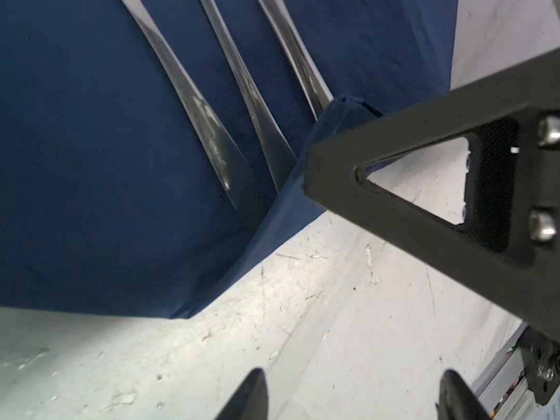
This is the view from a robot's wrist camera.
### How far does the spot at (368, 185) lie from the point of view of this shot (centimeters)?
about 10 cm

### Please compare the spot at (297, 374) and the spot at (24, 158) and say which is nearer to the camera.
the spot at (24, 158)

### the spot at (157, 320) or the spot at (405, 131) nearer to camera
the spot at (405, 131)

